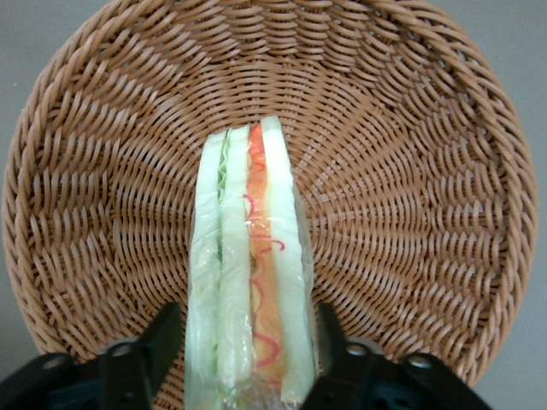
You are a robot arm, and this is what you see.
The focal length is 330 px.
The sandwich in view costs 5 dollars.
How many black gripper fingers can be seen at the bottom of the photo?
There are two black gripper fingers.
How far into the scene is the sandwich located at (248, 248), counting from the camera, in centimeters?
14
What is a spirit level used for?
A spirit level is used to check whether a surface is perfectly horizontal or vertical.
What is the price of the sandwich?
5 dollars
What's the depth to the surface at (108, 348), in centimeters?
11
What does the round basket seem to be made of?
It seems to be made of woven wicker or a similar material.
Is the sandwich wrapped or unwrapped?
Wrapped in clear plastic
